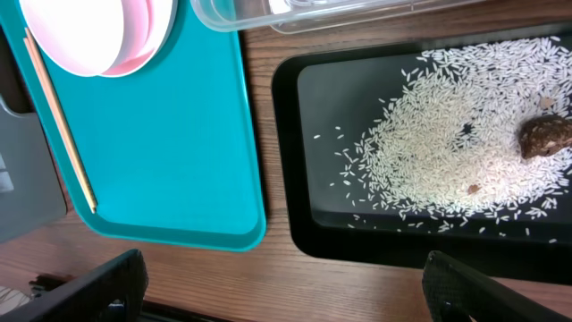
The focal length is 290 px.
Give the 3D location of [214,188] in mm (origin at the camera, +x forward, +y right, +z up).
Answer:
(342, -81, -33)

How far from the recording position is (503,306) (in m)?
0.06

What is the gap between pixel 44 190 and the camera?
418 mm

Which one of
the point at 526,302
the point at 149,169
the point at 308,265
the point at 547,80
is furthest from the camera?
the point at 149,169

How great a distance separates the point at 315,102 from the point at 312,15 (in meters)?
0.07

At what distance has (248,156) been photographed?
31.1cm

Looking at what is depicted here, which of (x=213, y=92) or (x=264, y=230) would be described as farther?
(x=264, y=230)

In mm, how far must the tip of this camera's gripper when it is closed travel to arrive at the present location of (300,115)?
196

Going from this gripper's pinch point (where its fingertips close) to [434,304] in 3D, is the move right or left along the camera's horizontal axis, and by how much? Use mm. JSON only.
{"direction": "right", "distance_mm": 47}

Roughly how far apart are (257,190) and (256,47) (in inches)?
5.56

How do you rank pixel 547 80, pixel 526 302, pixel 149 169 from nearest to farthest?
pixel 526 302, pixel 547 80, pixel 149 169

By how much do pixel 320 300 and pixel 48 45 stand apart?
41.8 centimetres

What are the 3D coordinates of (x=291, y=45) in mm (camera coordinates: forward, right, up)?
(259, 7, 102)

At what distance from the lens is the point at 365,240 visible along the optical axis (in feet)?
0.95

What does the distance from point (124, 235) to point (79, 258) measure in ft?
0.54

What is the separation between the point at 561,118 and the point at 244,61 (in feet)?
0.84

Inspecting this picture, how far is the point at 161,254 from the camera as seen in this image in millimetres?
416

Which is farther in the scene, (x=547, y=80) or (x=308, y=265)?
(x=308, y=265)

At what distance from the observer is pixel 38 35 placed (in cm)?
30.5

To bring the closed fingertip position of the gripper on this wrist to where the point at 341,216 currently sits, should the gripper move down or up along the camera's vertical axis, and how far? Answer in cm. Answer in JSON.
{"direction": "down", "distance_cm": 2.3}

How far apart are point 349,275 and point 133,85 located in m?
0.33

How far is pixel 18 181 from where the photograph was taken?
38.8 cm

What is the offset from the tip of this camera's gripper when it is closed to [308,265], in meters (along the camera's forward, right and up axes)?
(0.242, 0.030, -0.088)

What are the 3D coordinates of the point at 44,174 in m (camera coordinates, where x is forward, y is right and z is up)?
(0.416, -0.347, -0.022)

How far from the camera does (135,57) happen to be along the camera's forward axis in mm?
299

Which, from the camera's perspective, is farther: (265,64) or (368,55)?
(265,64)

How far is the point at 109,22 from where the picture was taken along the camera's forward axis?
30.5 centimetres
